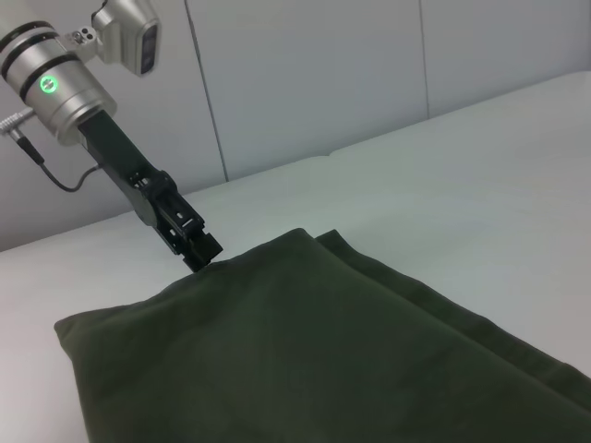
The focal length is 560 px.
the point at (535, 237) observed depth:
0.483 meters
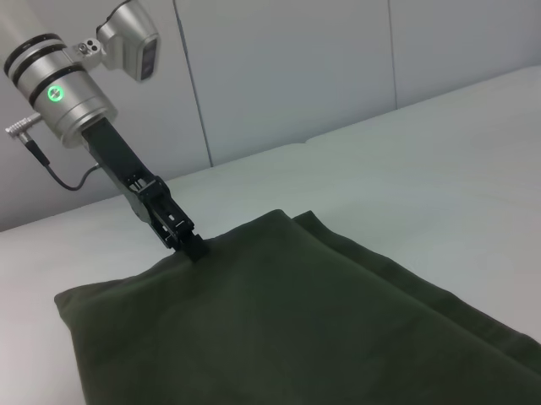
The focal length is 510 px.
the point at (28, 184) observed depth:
0.731 meters
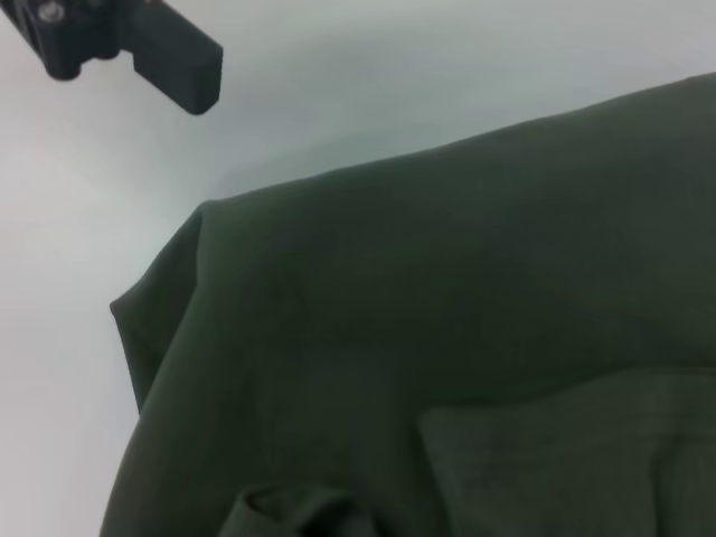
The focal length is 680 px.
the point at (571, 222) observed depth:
0.254 meters
